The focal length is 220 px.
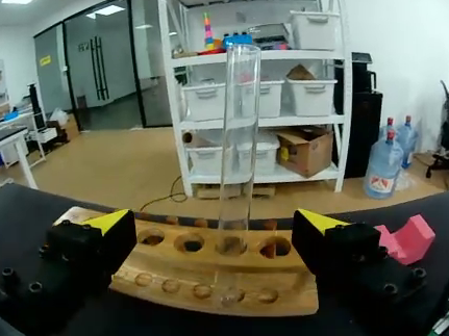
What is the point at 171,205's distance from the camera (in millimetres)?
1597

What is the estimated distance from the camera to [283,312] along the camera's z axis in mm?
157

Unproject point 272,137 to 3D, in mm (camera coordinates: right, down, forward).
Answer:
(335, -207, 1509)

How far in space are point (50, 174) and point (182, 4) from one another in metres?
2.35

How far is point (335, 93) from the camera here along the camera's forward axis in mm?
1450

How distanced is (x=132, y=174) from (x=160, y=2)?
156.9 centimetres

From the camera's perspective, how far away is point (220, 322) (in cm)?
16.1

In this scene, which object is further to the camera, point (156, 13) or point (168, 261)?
point (156, 13)

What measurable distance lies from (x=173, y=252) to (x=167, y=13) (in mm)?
1402

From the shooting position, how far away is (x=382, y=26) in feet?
4.06

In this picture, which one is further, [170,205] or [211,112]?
[170,205]

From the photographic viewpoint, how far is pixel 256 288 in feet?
0.58

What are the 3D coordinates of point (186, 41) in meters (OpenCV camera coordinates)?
(-0.310, -1.003, 1.524)

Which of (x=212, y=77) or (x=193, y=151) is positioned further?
(x=212, y=77)

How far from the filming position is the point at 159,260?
14.1cm

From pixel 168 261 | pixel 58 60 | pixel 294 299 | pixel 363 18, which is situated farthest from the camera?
pixel 58 60

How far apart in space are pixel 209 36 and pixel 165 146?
5.423 ft

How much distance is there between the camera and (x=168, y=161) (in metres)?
2.25

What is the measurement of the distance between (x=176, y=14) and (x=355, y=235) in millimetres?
1739

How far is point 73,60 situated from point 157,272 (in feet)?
14.23

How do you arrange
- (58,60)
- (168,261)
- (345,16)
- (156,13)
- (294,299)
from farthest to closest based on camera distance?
(58,60)
(156,13)
(345,16)
(294,299)
(168,261)

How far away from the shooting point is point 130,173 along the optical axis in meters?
2.06

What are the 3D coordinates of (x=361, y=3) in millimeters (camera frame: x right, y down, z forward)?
(1195, -1328, 1191)
